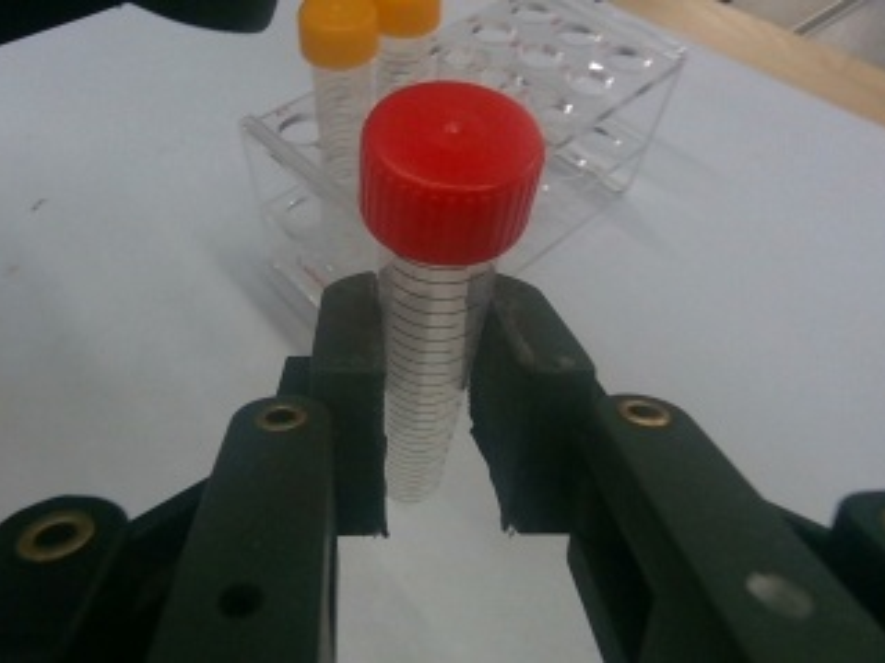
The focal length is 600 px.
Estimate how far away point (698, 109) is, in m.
0.328
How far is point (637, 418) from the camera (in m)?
0.074
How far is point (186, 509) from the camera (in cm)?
6.8
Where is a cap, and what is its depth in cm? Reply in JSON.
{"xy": [452, 150], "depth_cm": 6.1}
